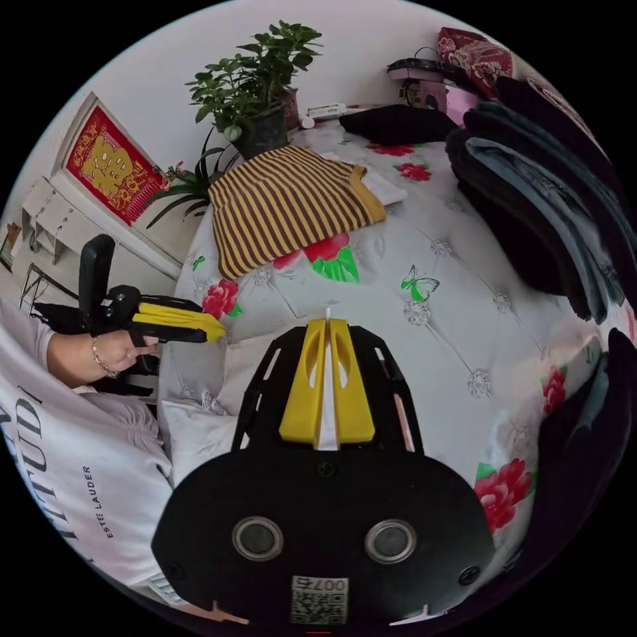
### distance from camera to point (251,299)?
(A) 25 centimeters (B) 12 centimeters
(A)

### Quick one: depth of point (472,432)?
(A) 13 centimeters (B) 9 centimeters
(A)

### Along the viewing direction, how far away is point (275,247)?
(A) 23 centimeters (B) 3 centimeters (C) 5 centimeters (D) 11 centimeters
(A)

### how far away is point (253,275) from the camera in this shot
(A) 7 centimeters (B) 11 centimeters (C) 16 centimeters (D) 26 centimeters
(D)

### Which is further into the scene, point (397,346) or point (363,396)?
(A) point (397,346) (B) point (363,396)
(A)

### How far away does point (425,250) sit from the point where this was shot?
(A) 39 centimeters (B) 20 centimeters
(B)

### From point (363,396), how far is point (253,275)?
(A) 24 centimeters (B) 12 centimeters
(A)

